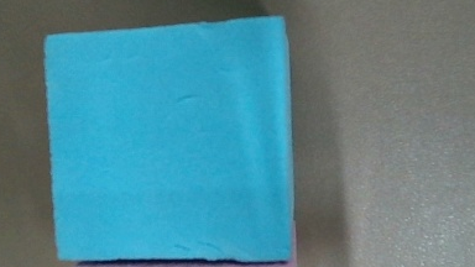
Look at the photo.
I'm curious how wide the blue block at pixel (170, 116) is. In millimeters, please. 59 mm.
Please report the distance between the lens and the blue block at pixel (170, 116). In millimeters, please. 116 mm.
